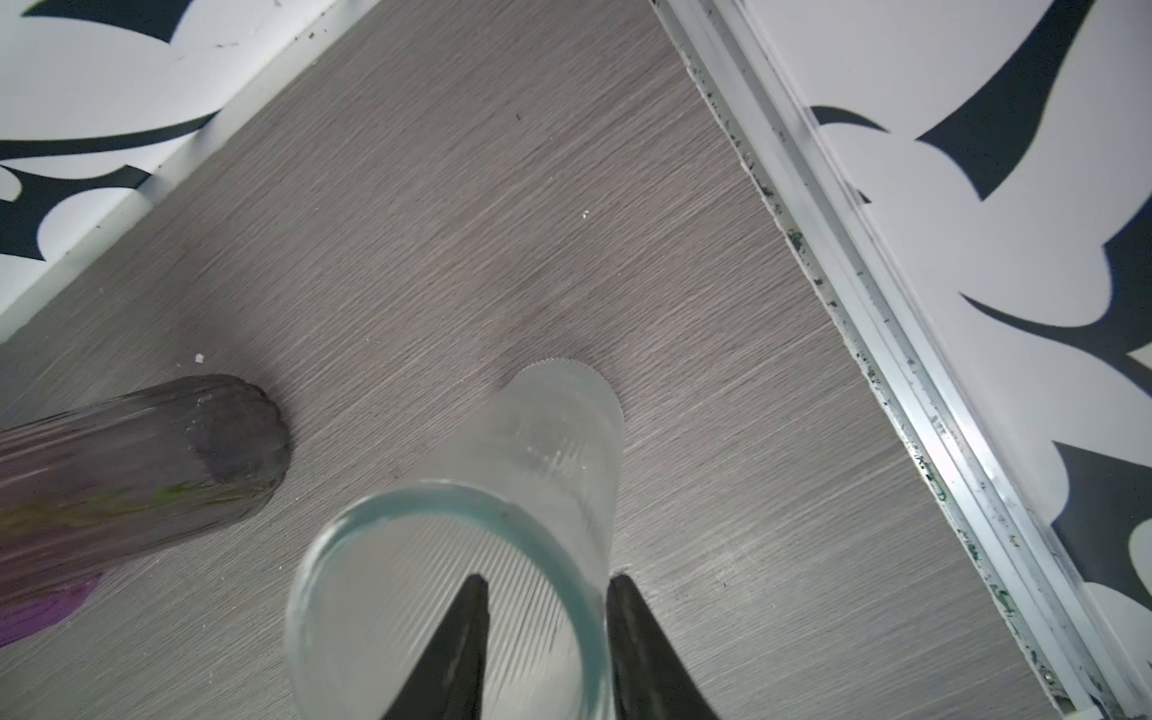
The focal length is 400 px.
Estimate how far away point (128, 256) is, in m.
0.31
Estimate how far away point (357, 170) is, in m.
0.29
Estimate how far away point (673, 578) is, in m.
0.28
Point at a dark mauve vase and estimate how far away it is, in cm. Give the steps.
Position in the image: (129, 473)
Opposite edges: (92, 405), (154, 550)
Apparent span = √((154 − 92)² + (550 − 405)²) = 158 px
Real span ≈ 8.1 cm
Distance from the camera = focal length × real span ÷ apparent span = 400 × 8.1 ÷ 158 = 20.5 cm
